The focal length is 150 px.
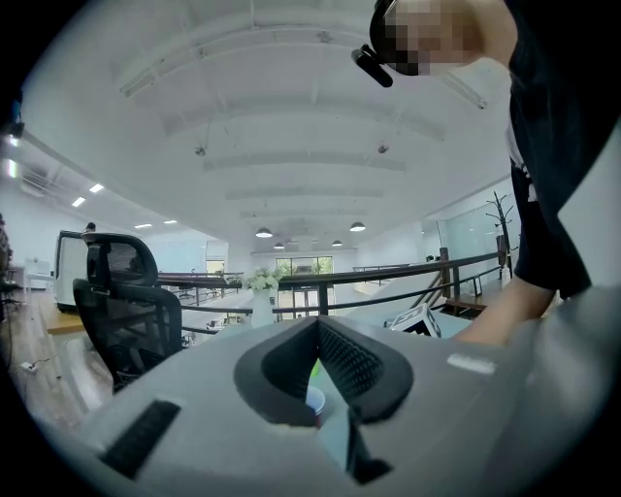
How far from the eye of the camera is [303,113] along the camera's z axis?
1.982 m

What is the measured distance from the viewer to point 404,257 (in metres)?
4.156

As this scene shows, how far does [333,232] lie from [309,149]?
4255mm

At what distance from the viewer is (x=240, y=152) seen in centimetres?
278.0

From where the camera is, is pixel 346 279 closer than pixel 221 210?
Yes

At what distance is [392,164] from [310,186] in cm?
242.1

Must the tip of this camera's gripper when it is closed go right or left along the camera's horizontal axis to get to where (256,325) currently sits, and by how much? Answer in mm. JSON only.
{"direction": "left", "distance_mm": 245}

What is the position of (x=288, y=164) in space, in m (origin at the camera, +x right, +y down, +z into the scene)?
(-0.634, -2.058, 3.346)

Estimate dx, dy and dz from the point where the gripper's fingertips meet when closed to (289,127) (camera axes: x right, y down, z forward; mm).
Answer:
(-476, -2338, 2219)

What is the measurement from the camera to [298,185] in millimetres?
4236

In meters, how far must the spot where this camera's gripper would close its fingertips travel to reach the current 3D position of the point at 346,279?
0.955

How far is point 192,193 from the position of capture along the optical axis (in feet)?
9.270

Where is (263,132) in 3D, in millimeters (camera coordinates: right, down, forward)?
(-995, -2254, 2367)

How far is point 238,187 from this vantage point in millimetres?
4056

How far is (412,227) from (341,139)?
323.3 centimetres

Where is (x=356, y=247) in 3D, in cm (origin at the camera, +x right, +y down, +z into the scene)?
(195.3, 0.0, 659.6)

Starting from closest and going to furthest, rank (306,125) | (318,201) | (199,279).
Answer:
(199,279) < (306,125) < (318,201)

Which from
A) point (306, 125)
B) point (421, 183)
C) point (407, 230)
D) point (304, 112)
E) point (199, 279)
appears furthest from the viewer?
point (407, 230)

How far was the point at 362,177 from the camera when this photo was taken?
381.1 cm

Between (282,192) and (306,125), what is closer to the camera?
(306,125)

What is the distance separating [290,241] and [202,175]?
4274 mm

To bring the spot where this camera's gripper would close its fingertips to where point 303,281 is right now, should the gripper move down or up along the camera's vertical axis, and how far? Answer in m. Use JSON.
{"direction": "down", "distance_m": 0.186}

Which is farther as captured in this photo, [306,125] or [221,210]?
[221,210]

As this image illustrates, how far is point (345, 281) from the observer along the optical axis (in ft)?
3.390

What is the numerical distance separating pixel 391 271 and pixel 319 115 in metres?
2.733

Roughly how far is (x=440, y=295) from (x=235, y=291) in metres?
6.385

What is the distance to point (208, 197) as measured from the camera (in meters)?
3.430
